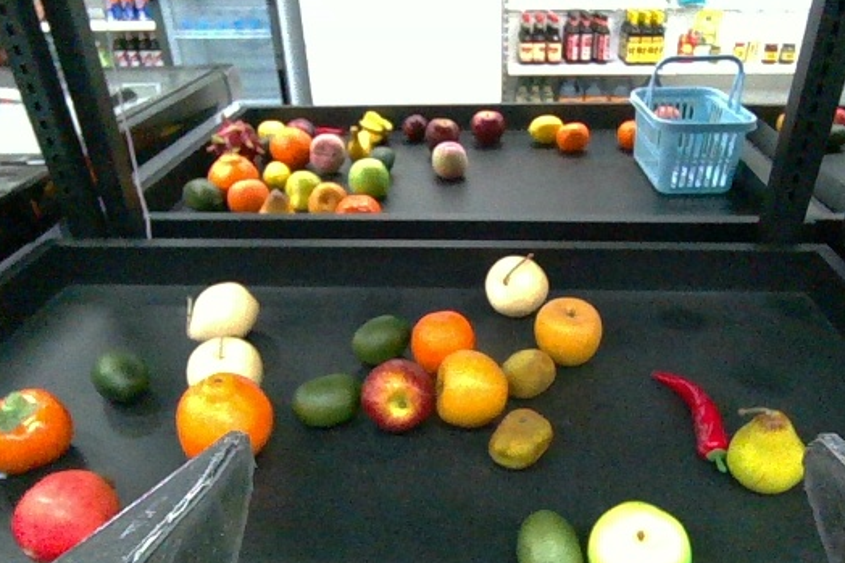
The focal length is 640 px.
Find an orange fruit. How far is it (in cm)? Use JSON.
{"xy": [224, 402], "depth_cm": 65.3}
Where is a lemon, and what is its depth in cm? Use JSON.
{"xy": [544, 128], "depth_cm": 193.9}
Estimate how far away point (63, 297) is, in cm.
99.8
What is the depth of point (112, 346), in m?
0.89
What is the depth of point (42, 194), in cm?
113.2
